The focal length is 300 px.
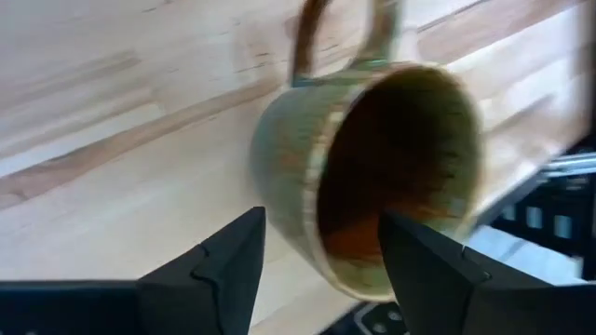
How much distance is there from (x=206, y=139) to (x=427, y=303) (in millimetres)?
169

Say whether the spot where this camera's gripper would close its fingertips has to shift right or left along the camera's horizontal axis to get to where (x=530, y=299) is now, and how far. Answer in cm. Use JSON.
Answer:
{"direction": "right", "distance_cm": 2.6}

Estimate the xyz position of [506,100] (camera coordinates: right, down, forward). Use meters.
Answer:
(0.252, -0.086, 0.365)

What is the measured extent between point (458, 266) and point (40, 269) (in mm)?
218

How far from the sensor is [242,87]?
0.680 feet

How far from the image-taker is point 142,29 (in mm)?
173

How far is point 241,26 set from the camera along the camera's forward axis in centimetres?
19.8

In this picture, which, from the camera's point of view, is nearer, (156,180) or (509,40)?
(156,180)

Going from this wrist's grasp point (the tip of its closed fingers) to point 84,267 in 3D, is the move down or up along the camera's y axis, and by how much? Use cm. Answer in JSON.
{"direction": "down", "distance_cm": 4.1}

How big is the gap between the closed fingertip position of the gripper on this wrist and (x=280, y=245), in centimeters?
15.0

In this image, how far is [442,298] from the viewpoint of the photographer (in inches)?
2.68

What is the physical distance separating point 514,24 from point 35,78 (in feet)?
1.452

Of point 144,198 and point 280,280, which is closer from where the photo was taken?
point 144,198

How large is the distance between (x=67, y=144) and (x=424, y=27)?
0.292m

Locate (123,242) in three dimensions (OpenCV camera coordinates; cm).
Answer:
(-11.3, 4.6, 19.2)

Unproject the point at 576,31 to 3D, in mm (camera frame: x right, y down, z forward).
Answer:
(384, -193, 415)

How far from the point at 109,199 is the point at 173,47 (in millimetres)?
101

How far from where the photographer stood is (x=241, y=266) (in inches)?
2.89

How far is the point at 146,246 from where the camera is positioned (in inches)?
7.84

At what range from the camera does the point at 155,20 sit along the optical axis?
175 mm

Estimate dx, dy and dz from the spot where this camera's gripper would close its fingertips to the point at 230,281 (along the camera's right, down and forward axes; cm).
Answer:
(-2.5, 0.5, -4.5)

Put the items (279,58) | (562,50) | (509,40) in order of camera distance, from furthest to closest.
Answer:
1. (562,50)
2. (509,40)
3. (279,58)

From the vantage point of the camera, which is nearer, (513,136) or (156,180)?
(156,180)

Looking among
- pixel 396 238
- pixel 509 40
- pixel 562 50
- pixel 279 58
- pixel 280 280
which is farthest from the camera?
pixel 562 50

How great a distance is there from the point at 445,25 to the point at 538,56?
189 mm

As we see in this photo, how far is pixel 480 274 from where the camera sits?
0.200ft

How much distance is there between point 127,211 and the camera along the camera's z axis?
189 mm
